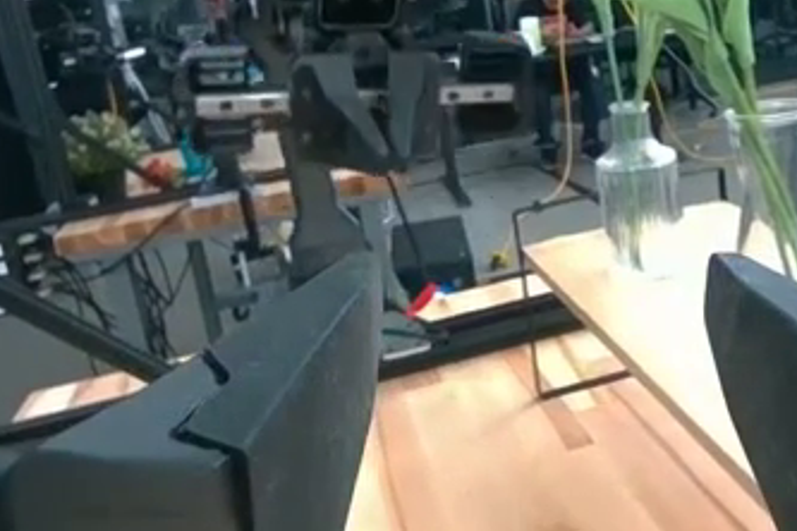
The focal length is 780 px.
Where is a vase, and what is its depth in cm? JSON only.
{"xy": [640, 163], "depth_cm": 55.3}
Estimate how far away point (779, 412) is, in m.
0.086
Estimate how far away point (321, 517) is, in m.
0.080
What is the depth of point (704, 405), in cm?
39.6
